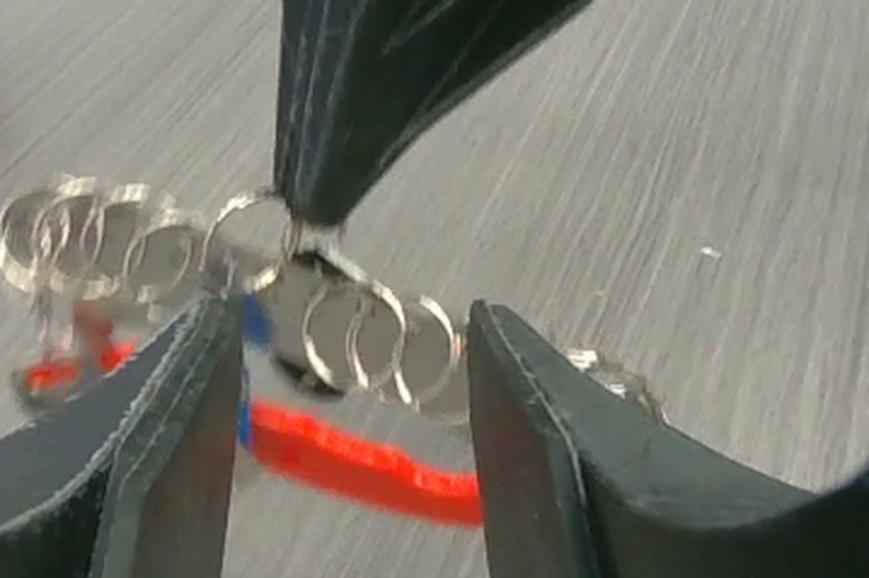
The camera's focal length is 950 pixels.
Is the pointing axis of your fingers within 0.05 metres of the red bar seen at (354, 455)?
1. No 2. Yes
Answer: 1. No
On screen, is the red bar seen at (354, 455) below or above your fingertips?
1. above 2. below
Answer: 2. below
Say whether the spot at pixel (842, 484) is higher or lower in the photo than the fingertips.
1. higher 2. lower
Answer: 2. lower
